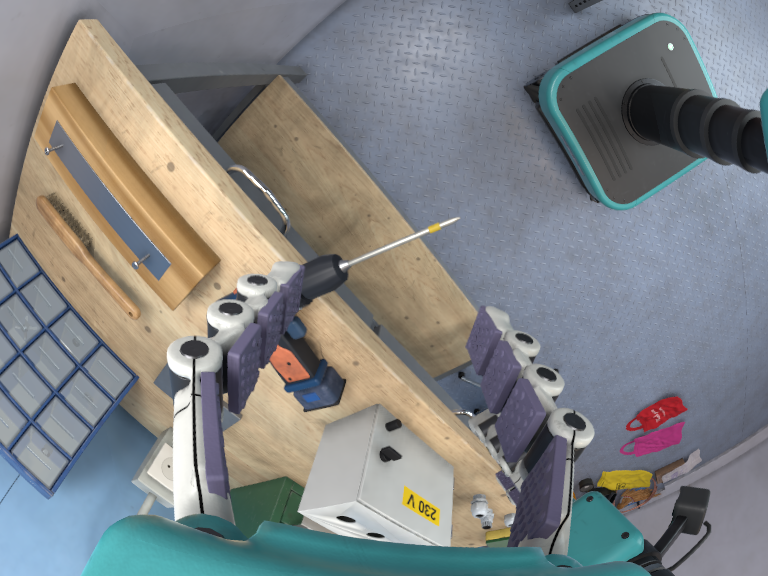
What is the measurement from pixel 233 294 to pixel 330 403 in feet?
0.61

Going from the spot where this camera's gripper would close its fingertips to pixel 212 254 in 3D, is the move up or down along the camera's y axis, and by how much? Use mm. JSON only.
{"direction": "up", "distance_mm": 55}

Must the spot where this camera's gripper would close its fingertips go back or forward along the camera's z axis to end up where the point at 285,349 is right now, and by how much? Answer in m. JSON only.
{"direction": "forward", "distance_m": 0.280}

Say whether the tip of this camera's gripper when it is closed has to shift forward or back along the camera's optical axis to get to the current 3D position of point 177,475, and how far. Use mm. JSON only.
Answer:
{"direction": "back", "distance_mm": 90}

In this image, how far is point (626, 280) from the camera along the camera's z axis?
1.29 metres

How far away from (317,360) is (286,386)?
0.180 ft

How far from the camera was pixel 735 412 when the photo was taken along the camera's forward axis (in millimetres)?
1579

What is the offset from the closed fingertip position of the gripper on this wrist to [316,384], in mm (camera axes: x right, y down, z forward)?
(-86, 106, 298)

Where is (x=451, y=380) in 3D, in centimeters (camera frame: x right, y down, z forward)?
(31.7, 43.5, 168.3)

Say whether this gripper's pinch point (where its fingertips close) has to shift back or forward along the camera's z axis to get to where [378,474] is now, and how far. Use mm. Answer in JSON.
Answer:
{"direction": "forward", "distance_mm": 277}

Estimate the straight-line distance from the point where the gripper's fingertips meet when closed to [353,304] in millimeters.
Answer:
452

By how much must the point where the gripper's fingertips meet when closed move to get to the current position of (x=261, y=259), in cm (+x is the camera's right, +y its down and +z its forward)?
(-14.6, -4.8, 26.9)

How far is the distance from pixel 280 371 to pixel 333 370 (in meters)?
0.07

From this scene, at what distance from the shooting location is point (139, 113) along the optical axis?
1.109 feet

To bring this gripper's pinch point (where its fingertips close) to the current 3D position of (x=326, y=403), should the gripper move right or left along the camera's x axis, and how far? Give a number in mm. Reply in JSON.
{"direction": "left", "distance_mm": 77}

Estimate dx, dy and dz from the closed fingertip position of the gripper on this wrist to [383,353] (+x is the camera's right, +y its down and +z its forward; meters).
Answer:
(-0.003, 0.072, 0.336)

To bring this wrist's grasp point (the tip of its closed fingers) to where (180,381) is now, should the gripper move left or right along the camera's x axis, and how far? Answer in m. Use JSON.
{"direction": "left", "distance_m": 0.052}

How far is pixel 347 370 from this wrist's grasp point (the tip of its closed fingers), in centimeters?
35.7

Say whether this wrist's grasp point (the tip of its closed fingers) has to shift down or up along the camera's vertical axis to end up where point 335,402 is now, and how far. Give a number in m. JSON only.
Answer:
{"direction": "down", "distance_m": 0.134}

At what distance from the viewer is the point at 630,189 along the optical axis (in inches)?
35.26
